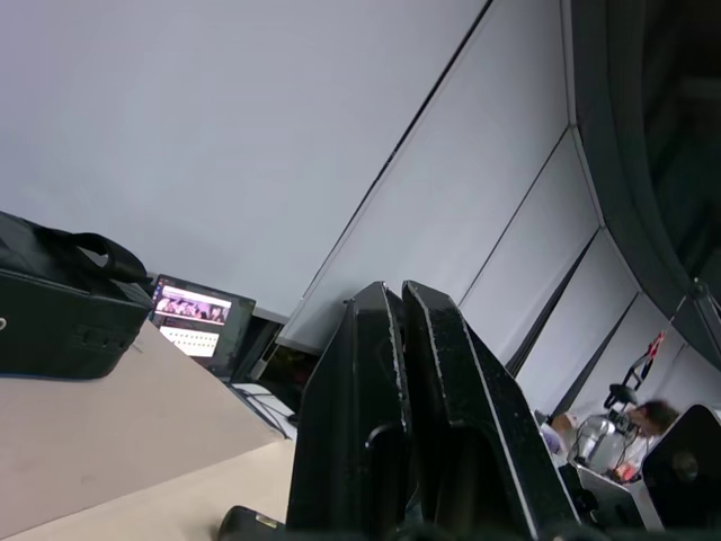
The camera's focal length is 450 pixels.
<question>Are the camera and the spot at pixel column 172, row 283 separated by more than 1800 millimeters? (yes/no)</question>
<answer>no</answer>
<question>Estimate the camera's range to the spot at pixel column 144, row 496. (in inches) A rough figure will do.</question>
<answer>15</answer>
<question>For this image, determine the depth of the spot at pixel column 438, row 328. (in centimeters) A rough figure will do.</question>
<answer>7</answer>
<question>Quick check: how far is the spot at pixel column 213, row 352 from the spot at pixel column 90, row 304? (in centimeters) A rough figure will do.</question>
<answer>67</answer>
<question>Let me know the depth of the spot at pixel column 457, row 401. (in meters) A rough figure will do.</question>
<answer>0.06</answer>
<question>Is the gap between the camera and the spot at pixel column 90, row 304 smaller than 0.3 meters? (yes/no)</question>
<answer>no</answer>
